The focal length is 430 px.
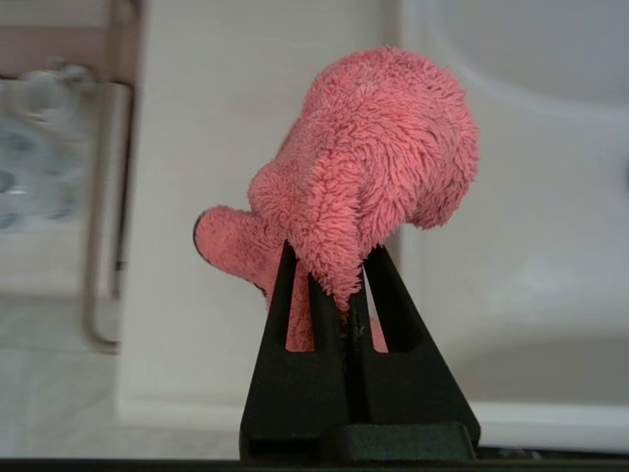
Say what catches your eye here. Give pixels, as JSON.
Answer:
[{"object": "towel", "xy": [369, 157]}]

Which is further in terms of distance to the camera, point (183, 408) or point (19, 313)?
point (19, 313)

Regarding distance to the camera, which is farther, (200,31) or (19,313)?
(19,313)

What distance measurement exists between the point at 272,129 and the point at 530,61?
0.796 feet

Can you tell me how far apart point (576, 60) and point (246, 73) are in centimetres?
29.6

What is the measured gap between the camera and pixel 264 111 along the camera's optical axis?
0.366 m

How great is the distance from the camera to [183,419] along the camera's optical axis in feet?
1.142

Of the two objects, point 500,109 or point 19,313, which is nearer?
point 500,109

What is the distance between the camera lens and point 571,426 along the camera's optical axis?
11.80 inches

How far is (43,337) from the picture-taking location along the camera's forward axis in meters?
1.140

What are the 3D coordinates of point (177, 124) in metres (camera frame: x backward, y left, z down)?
(-0.362, 0.119, -0.096)

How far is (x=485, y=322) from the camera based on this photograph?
15.21 inches

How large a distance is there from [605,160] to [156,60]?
410 millimetres

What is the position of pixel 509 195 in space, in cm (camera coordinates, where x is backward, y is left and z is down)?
(-39.3, -17.5, -3.6)

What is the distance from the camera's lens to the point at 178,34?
365 millimetres

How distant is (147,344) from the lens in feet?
1.157

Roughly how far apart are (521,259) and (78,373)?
1.178m

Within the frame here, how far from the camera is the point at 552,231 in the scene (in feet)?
1.292
